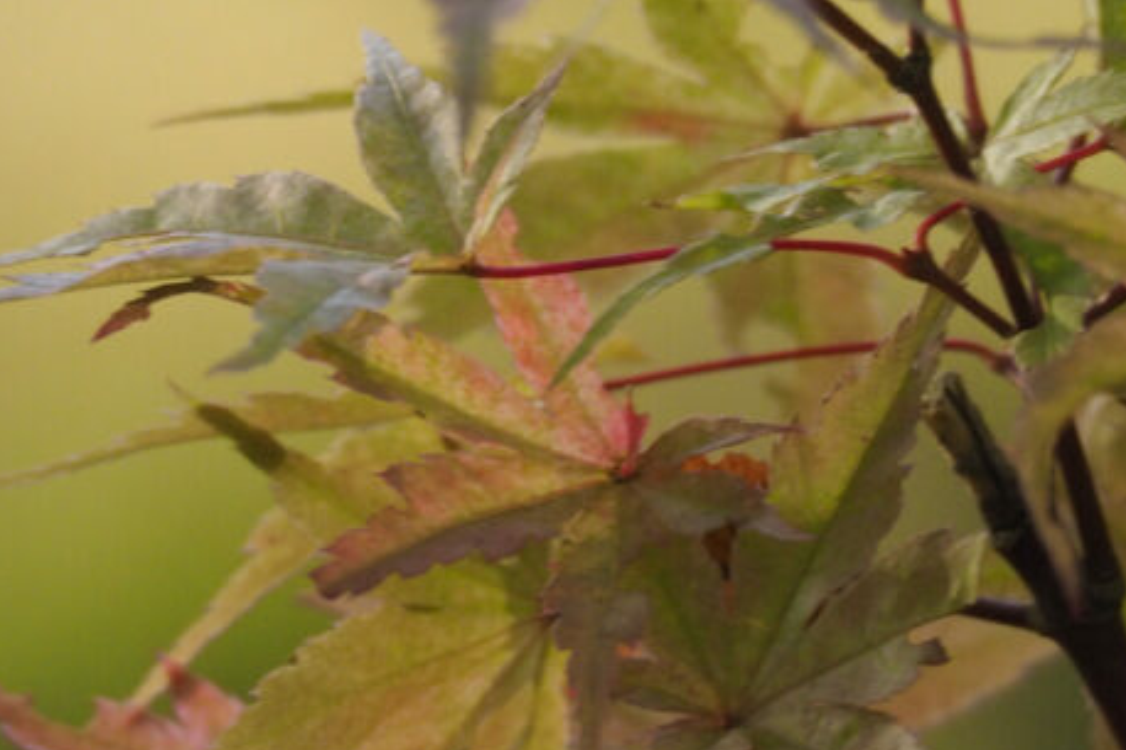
The distance from the camera to the japanese maple branch at (999, 490) is 325 mm.
Measured from the camera, the thin twig at (800, 360) is 393 mm away.
The distance between the camera and the green maple leaf at (288, 222) comes out to 328 mm.
The range from the camera to the spot at pixel (679, 136) is 395 mm.
The distance separating the green maple leaf at (288, 222) and the japanese maple branch at (999, 490) is roughly 66 mm.
The spot at pixel (556, 488) sits 324 mm from the camera.
The distance from the camera to the spot at pixel (679, 714) is 323 mm.
Measured in 3D, the distance from the thin twig at (800, 360) to the spot at pixel (679, 136) is 27 mm.
